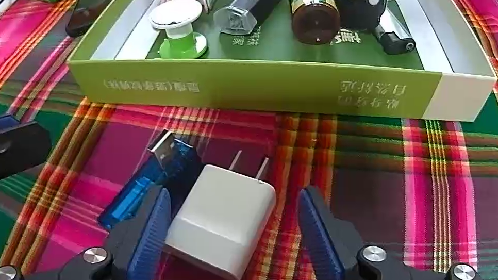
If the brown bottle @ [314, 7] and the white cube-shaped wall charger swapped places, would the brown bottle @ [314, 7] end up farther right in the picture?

No

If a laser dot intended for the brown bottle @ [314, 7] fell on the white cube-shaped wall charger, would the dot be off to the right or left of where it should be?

Left

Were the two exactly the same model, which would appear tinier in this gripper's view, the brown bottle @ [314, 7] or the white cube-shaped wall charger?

The brown bottle

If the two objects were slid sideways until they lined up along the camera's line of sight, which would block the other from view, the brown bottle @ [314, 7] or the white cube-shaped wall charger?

The white cube-shaped wall charger

